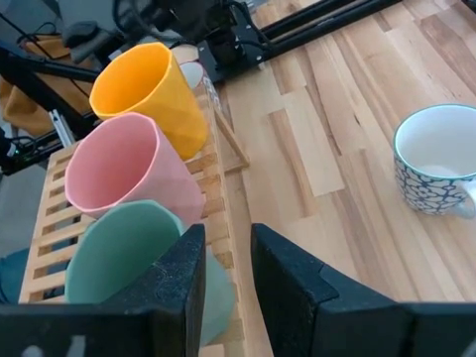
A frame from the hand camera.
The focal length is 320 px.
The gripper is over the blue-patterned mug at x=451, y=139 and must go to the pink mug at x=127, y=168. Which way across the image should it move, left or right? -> left
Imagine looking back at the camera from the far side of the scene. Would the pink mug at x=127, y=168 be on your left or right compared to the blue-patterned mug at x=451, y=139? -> right
